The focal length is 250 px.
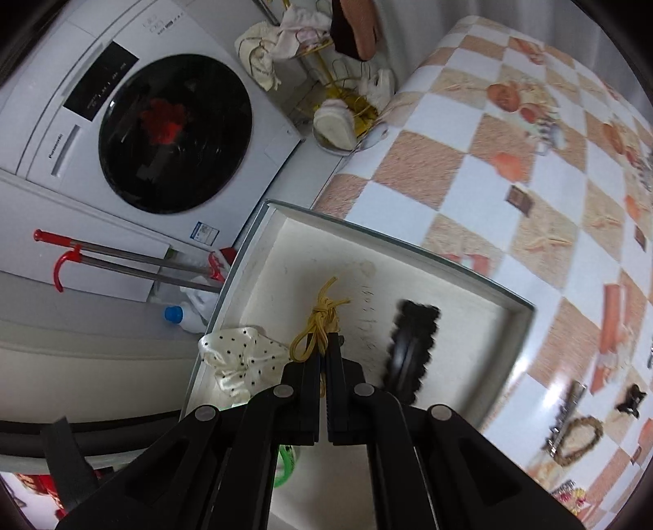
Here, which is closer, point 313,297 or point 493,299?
point 493,299

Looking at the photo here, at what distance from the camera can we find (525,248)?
143 mm

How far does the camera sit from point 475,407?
0.127 metres

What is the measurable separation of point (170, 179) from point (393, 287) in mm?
707

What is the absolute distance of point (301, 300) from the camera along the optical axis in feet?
0.659

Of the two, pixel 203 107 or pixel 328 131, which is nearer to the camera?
pixel 203 107

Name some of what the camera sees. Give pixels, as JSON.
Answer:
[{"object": "yellow cord bracelet", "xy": [320, 322]}]

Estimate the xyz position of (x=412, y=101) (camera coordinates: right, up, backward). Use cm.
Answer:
(9.5, 18.2, -19.8)

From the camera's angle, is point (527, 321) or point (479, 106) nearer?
point (527, 321)

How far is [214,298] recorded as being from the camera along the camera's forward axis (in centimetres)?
75.7

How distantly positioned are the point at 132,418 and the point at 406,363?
83.0 cm

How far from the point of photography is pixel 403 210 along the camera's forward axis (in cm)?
18.5

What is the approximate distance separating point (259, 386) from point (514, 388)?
194 mm

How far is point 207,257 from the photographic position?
88.4 centimetres

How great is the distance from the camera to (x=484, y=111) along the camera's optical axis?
16.7 cm

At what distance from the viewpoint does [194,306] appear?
2.519 ft

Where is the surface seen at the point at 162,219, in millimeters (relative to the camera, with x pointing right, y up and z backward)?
(-492, 182, -658)

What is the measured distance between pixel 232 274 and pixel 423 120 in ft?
0.737
